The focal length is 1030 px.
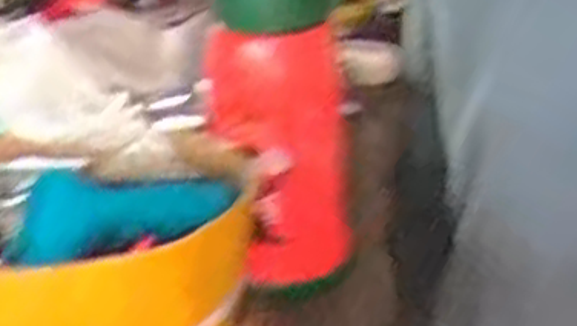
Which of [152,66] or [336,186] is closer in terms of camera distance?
[336,186]

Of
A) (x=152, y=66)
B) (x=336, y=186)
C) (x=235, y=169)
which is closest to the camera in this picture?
(x=235, y=169)

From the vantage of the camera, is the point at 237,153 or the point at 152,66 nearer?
the point at 237,153

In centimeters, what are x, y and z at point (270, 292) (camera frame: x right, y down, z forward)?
(-1.1, 7.8, 62.8)

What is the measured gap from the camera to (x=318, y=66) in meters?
0.601

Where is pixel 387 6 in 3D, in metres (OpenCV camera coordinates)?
(0.104, -0.163, 1.074)

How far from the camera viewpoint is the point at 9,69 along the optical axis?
0.586 meters

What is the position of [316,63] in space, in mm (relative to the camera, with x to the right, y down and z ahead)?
(17, -58, 600)

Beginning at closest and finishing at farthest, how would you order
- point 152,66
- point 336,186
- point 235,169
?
point 235,169 → point 336,186 → point 152,66

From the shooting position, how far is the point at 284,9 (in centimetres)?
57.8

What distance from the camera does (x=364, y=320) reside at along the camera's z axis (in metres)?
1.093

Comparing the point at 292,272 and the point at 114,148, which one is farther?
the point at 292,272

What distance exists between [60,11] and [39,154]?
0.222 m

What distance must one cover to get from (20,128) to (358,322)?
0.586m

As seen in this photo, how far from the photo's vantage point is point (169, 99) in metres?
0.765

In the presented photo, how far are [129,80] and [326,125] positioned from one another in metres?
0.233

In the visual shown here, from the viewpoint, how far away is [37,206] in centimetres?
54.4

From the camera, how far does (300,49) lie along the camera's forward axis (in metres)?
0.589

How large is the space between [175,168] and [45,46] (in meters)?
0.106

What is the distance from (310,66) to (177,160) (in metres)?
0.094

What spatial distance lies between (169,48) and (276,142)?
25.6cm

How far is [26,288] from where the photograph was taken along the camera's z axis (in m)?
0.480

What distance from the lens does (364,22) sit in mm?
1106
